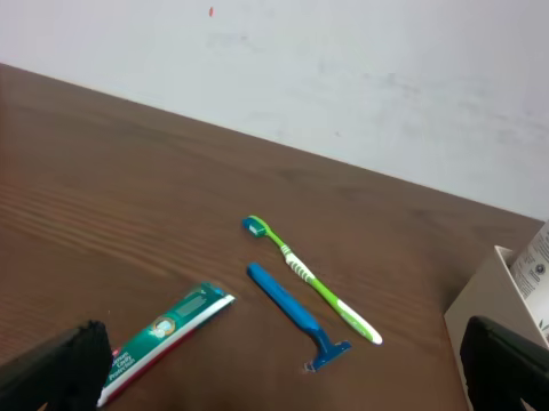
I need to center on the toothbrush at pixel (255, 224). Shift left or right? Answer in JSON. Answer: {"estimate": "left"}
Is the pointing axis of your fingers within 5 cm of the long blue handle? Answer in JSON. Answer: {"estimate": false}
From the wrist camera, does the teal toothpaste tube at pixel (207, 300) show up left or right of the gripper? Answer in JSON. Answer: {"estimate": "left"}
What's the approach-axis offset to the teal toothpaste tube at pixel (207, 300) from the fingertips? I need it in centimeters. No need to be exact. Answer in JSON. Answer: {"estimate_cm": 16}
